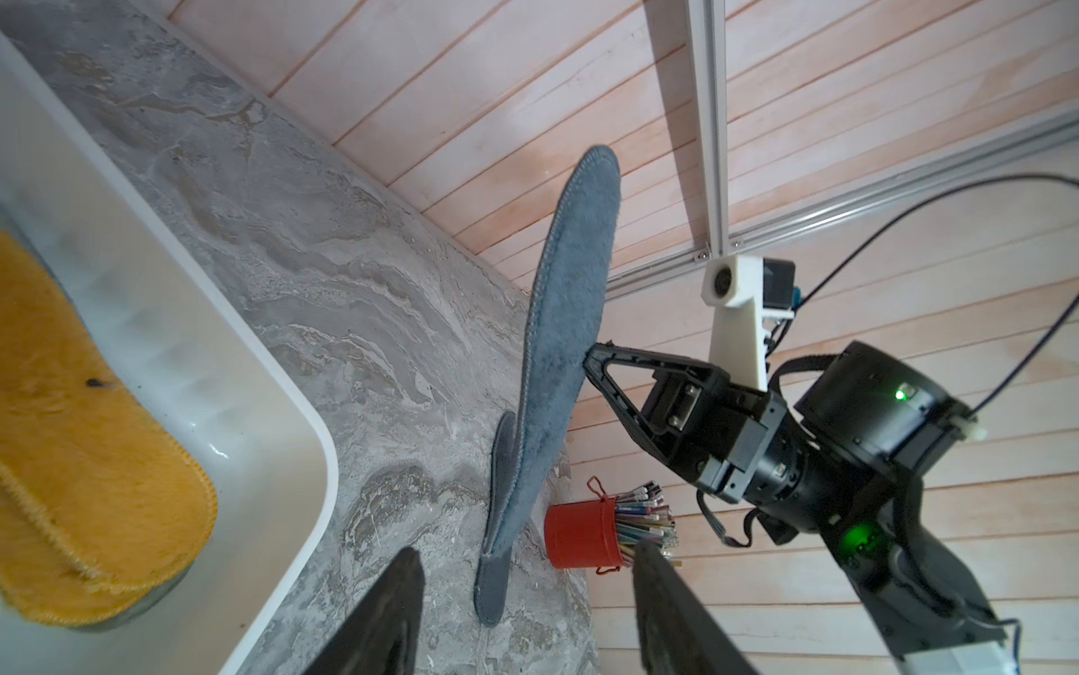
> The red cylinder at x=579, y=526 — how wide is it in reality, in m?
0.109 m
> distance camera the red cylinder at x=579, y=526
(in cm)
56.5 cm
